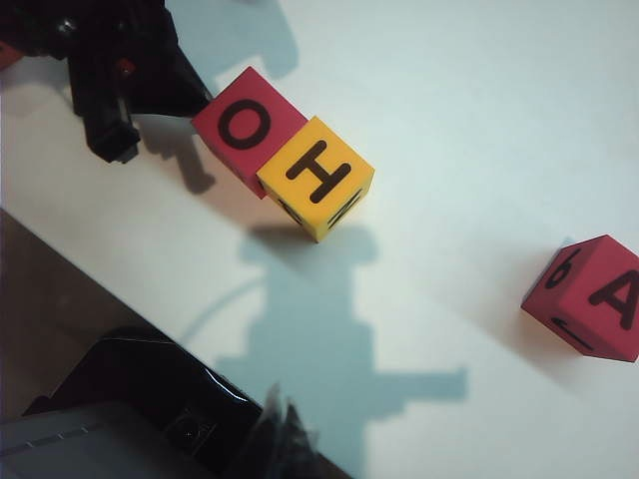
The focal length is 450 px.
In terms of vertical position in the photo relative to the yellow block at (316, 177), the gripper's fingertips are further down.
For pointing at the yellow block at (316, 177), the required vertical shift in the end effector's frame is down.
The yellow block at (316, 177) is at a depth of 10.1 inches.
